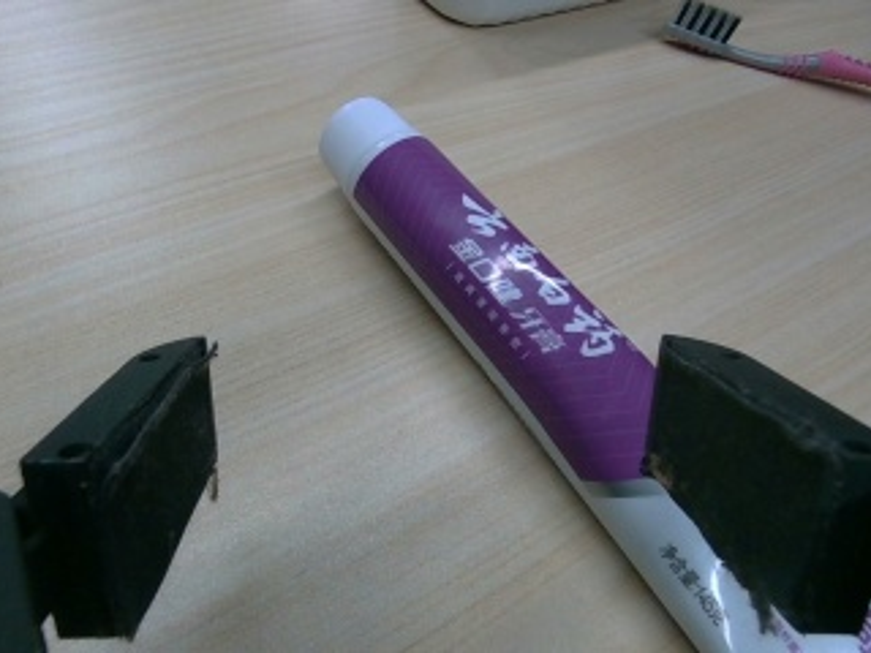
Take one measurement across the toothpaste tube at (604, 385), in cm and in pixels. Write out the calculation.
Real span ≈ 3.2 cm
Opposite edges: (541, 444), (641, 351)
Span in the image = √((641 − 541)² + (444 − 351)²) = 137 px
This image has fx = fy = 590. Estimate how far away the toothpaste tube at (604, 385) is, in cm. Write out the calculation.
Depth = focal length × real span ÷ span in the image = 590 × 3.2 ÷ 137 = 13.8 cm
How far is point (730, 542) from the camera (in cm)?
7.6
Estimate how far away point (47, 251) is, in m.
0.165
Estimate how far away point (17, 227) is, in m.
0.169
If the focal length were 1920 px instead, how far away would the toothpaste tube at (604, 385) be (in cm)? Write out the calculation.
Depth = focal length × real span ÷ span in the image = 1920 × 3.2 ÷ 137 = 44.8 cm
